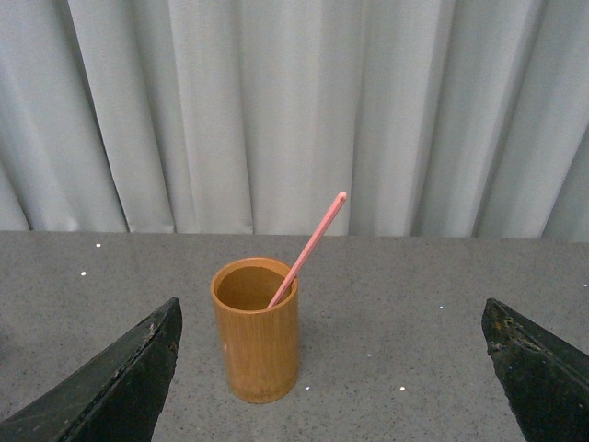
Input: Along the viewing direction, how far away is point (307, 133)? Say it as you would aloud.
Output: fifty-six centimetres
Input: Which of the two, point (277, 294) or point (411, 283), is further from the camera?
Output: point (411, 283)
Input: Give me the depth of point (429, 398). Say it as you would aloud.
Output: thirty-eight centimetres
